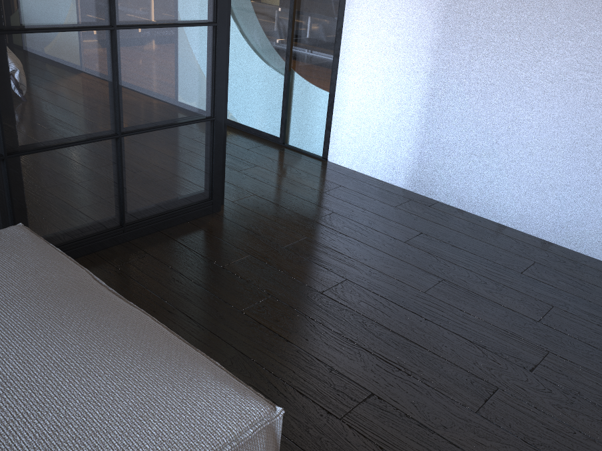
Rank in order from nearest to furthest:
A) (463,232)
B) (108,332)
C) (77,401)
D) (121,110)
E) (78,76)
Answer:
(77,401)
(108,332)
(78,76)
(121,110)
(463,232)

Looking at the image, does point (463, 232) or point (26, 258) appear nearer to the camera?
point (26, 258)

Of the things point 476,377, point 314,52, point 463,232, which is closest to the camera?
point 476,377

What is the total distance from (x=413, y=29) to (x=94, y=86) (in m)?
1.59

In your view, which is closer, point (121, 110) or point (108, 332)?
point (108, 332)

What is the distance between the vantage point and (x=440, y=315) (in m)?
2.07

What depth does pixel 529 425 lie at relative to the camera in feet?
5.28

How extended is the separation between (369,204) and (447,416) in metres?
1.45

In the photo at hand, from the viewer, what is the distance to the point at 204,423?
1027 millimetres

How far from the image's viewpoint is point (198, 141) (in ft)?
8.09

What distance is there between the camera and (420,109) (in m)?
2.97

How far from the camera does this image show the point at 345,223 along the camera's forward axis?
106 inches

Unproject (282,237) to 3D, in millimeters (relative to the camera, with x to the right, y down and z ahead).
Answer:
(-81, 52, 2504)

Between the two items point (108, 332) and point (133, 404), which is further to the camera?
point (108, 332)

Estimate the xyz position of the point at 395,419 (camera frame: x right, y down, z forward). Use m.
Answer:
(0.26, 0.52, 1.58)

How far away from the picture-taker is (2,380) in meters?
1.02

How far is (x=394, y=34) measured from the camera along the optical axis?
9.70ft

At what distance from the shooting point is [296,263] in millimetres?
2309

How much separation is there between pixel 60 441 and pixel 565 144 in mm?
2326

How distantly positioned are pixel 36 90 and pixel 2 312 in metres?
0.95

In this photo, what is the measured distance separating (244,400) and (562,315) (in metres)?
1.48

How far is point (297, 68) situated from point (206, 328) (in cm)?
203

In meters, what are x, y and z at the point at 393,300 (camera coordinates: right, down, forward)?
(0.33, 0.27, 2.13)
